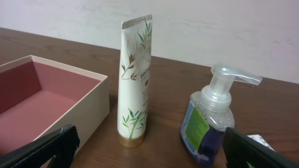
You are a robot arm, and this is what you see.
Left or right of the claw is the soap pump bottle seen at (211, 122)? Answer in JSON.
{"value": "right"}
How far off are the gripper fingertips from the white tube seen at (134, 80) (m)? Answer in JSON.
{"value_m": 0.099}
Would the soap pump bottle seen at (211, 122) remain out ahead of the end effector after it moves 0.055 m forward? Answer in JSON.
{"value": true}
